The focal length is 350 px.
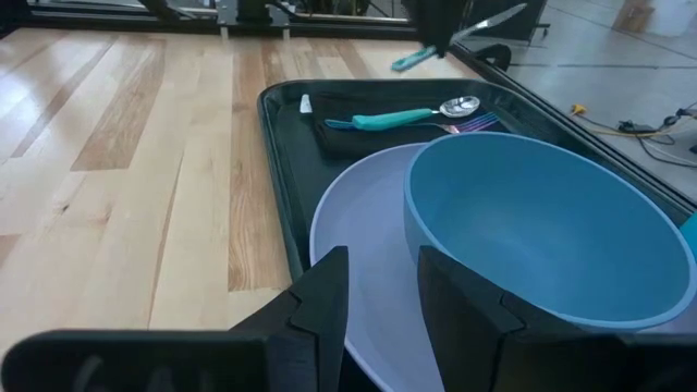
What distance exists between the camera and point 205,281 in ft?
0.770

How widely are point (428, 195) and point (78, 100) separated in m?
0.410

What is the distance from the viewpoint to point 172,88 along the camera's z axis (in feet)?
1.485

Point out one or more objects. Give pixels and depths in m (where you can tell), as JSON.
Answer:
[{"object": "iridescent fork", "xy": [478, 123]}, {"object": "teal-handled spoon", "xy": [398, 115], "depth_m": 0.416}]

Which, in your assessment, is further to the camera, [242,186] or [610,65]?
[610,65]

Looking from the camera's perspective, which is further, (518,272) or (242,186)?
(242,186)

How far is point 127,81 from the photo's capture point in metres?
0.456

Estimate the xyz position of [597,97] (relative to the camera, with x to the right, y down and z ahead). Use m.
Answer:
(2.271, -0.921, 3.221)

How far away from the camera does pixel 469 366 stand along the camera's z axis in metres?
0.071

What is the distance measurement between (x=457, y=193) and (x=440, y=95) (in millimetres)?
271

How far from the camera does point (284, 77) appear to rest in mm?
515

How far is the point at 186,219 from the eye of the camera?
27.6 centimetres

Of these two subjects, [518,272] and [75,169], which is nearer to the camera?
[518,272]

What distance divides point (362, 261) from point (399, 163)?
4.47 inches

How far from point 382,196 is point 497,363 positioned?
0.824 feet

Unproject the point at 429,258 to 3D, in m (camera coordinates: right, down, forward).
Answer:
(0.021, 0.016, 0.095)

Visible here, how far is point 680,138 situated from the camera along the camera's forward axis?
8.911 feet

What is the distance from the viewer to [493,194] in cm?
28.8
